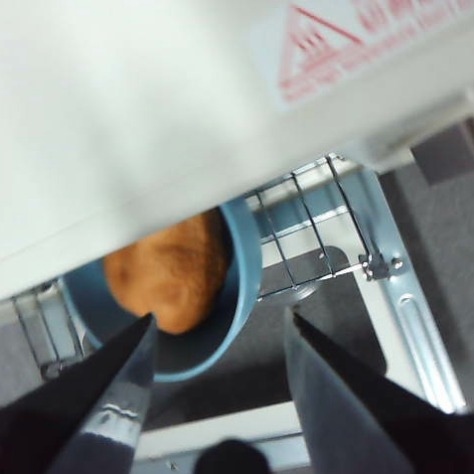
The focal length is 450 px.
Operator: Is 5.6 centimeters more than the distance from the fingertips to the smooth orange-brown potato near <169, 271>? Yes or no?
Robot: no
